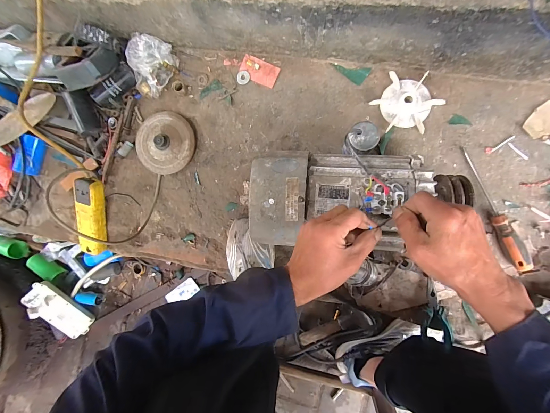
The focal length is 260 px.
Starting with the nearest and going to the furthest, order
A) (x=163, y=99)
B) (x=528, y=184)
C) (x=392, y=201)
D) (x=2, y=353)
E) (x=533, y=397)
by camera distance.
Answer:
(x=533, y=397) < (x=392, y=201) < (x=528, y=184) < (x=163, y=99) < (x=2, y=353)

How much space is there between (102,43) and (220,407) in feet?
2.312

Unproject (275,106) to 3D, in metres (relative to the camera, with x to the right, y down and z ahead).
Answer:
(0.001, -0.227, 0.597)

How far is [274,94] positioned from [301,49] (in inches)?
4.16

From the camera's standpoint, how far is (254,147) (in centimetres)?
60.4

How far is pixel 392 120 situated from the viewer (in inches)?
21.58

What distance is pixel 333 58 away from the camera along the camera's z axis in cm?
56.6

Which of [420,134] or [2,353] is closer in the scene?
[420,134]

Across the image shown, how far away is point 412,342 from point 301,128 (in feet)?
1.753

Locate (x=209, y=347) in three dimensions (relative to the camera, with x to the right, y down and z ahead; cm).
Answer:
(-7.2, 15.6, 29.0)

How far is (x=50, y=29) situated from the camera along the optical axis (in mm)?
629

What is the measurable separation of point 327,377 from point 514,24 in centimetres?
83.0

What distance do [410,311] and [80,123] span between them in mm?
864

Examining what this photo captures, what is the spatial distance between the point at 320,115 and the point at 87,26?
525 millimetres

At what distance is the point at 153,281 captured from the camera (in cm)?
83.0

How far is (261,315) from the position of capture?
0.306m

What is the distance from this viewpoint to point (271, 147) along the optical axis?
600 mm

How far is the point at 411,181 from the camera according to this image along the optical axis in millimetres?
390

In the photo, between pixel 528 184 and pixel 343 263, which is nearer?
pixel 343 263

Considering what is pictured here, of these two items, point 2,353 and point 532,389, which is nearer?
point 532,389

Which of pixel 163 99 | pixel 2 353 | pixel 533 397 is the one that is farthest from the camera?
pixel 2 353

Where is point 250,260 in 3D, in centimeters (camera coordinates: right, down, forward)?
(-5.0, 11.2, 53.9)

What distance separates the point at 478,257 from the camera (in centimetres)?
27.3
